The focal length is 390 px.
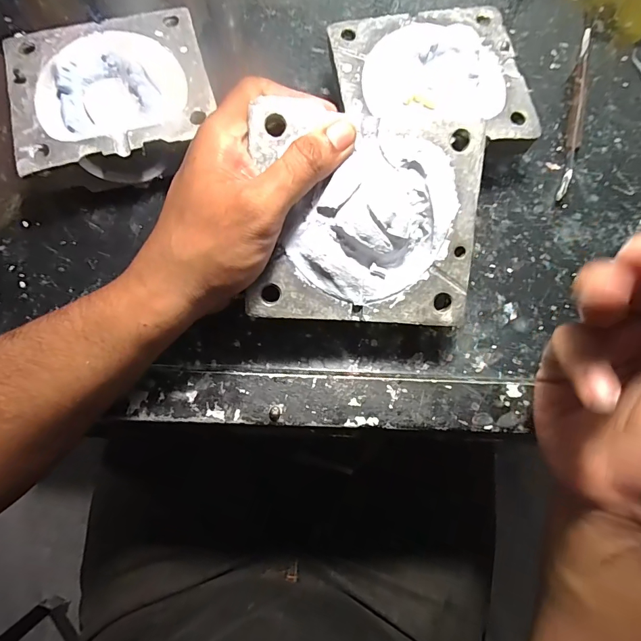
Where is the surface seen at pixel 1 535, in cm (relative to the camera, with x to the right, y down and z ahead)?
(-78.3, 53.0, 95.2)

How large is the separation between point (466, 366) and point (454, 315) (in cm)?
4.7

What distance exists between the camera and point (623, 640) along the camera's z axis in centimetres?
18.7

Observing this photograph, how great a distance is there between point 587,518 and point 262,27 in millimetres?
422

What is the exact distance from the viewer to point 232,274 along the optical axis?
0.200 m

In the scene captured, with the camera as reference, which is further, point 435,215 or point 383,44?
point 383,44

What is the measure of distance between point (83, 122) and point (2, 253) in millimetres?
105

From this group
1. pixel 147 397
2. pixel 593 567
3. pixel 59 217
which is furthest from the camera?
pixel 59 217

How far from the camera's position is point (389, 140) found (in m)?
0.217

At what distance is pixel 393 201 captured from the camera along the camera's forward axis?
0.715 feet

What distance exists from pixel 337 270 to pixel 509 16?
0.330 meters

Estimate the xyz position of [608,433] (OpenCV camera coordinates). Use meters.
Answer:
(0.134, 0.053, 0.179)

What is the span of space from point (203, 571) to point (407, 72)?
0.527 m

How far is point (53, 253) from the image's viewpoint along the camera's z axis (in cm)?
27.6

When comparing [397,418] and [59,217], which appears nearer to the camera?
[397,418]

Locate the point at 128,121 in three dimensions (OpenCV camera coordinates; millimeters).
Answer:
(-124, -128, 264)

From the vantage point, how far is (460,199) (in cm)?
22.3

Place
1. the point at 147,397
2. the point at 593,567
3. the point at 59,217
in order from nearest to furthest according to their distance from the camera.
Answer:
the point at 593,567 → the point at 147,397 → the point at 59,217

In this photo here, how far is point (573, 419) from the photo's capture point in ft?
0.620

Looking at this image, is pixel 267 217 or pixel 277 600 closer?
pixel 267 217

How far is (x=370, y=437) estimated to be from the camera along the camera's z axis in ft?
1.857

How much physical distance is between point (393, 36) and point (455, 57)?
4.7cm

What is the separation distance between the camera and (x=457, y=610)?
38.9 cm
